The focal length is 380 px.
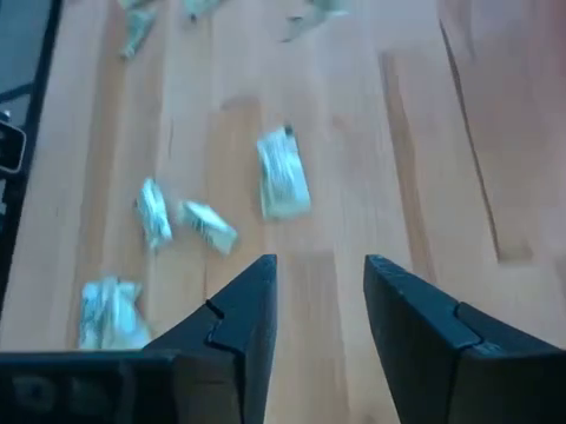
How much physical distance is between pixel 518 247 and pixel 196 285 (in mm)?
192

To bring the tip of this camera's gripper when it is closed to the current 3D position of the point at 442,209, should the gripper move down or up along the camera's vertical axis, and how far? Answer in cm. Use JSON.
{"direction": "up", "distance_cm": 2.0}

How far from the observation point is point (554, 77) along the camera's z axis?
8.53 inches

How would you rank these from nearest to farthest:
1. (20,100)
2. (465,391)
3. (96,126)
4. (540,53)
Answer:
(465,391), (540,53), (96,126), (20,100)

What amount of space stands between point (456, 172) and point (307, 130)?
0.101 metres

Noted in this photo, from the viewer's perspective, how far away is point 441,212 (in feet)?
0.709

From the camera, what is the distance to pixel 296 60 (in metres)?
0.286

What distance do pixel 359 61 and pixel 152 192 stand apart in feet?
0.573

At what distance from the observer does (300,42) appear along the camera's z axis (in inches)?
11.42

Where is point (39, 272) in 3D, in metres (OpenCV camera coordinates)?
(-0.194, 0.048, 0.309)

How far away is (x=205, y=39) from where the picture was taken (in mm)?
326

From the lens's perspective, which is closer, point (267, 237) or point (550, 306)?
point (550, 306)

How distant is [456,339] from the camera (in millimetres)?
62

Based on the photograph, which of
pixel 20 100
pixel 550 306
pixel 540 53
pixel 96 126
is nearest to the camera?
pixel 550 306

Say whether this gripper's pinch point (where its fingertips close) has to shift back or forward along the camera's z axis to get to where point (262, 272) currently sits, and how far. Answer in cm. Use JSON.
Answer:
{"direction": "back", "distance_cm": 1.7}

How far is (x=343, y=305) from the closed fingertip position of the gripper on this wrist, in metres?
0.118

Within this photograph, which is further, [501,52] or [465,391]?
[501,52]

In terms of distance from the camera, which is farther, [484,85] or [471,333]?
[484,85]

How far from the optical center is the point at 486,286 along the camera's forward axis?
0.196 m

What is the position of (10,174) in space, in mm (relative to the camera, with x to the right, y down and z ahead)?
(-236, -32, 335)

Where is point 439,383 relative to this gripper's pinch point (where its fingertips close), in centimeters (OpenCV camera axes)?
(1.4, 1.2, -4.3)

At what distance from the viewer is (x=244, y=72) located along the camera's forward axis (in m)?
0.300

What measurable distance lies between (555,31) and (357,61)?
120mm

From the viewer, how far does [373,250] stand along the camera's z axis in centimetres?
22.3

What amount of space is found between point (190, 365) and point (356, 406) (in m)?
0.191

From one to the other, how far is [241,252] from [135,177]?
0.117m

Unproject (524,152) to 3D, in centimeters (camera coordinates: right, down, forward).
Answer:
(13.5, -3.3, 21.0)
